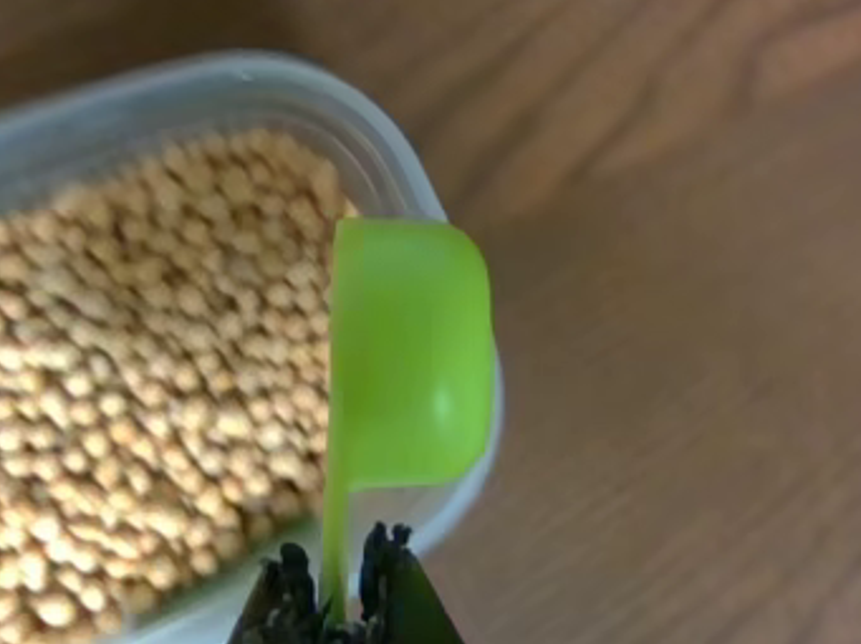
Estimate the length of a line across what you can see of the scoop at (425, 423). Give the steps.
Physical size ≈ 2.0 cm
Edges: (331, 419), (488, 426)
Size in the image = sqrt((488 - 331)^2 + (426 - 419)^2) = 157 px
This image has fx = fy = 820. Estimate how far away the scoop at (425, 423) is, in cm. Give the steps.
Depth = focal length * physical size / size in the image = 820 * 2.0 / 157 = 10.4 cm
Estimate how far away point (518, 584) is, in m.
0.258
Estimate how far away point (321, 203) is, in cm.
19.6
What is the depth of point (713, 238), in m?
0.276
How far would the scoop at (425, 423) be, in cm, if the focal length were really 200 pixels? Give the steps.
Depth = focal length * physical size / size in the image = 200 * 2.0 / 157 = 2.5 cm
